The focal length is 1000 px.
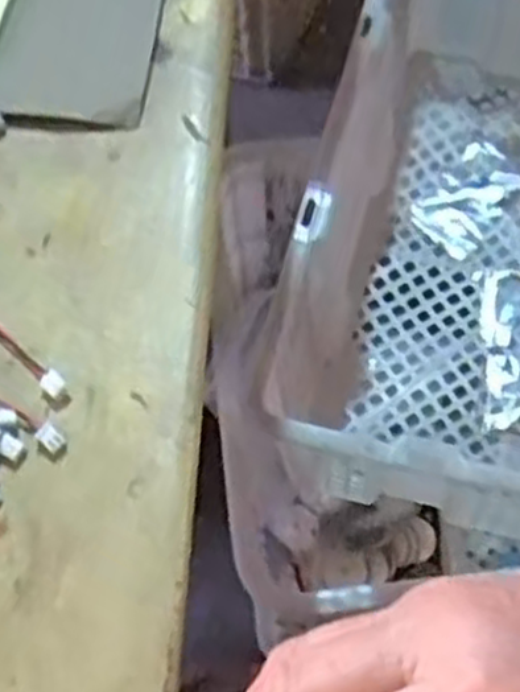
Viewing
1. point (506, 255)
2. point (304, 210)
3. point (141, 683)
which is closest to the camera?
point (141, 683)

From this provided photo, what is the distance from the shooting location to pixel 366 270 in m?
0.863

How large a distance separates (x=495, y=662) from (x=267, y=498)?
0.708 m

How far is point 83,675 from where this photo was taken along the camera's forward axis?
303 mm

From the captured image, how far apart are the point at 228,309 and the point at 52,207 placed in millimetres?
661

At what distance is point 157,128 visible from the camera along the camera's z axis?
1.288 ft

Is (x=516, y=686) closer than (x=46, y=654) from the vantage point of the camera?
Yes

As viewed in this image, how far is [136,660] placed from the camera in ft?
0.993

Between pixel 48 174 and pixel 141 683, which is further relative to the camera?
pixel 48 174

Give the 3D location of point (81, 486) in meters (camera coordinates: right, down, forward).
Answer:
(-0.058, 0.046, 0.329)

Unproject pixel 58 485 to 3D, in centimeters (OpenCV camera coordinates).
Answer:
(-6.6, 4.6, 32.9)

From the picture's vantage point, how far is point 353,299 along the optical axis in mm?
846

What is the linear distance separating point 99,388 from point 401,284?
21.80 inches

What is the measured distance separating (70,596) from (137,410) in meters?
0.065

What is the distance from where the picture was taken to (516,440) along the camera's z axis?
77.8 cm

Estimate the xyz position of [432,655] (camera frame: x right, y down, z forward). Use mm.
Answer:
(41, 73, 231)

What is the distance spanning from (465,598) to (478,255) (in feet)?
2.176

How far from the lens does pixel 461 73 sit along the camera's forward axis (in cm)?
100.2

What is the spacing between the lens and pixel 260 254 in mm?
1040

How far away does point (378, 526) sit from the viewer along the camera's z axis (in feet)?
3.170

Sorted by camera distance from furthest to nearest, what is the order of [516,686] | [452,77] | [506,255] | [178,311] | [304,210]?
[452,77], [506,255], [304,210], [178,311], [516,686]

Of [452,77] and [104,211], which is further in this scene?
[452,77]

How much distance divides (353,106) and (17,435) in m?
0.520
